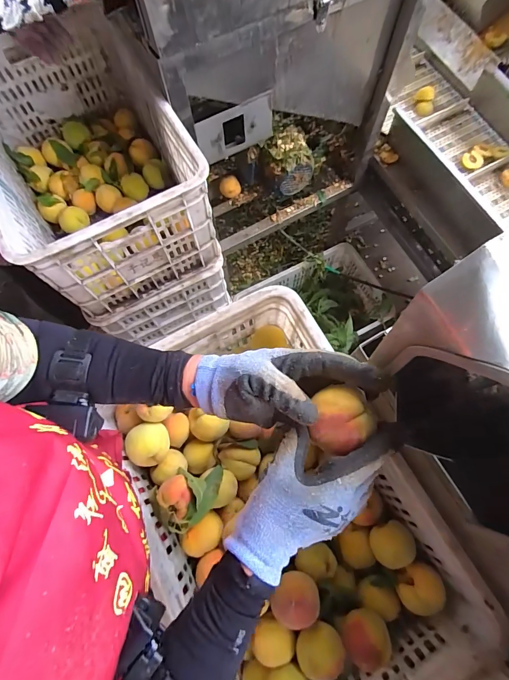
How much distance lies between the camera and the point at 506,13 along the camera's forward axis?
1116mm

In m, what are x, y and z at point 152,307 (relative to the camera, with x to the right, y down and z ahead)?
(-0.254, -0.080, 0.884)

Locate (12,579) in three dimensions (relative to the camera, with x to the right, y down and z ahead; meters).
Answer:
(-0.132, 0.132, 0.193)

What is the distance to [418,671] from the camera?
411mm

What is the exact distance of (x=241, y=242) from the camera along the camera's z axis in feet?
3.87

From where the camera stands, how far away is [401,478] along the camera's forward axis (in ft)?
1.47

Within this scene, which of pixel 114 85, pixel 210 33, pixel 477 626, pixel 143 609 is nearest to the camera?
pixel 143 609

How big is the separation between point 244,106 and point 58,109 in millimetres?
439

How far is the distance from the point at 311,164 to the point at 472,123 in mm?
648

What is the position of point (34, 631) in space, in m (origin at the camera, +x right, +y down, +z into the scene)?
(-0.120, 0.160, 0.191)

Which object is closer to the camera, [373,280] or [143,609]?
[143,609]

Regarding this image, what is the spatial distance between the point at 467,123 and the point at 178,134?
46.29 inches

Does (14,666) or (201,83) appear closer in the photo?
(14,666)

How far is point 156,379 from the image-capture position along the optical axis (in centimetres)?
35.0

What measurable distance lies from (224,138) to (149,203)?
1.209ft

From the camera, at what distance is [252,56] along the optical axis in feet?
2.18

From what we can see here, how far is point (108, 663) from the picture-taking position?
235 mm

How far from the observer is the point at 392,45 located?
31.95 inches

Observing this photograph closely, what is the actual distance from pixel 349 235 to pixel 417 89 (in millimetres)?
594

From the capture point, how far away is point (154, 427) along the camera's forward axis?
21.06 inches

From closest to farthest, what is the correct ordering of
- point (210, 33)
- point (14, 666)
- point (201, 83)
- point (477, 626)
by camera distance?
point (14, 666) < point (477, 626) < point (210, 33) < point (201, 83)

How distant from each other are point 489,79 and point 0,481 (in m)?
1.64

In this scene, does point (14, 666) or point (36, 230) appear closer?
point (14, 666)
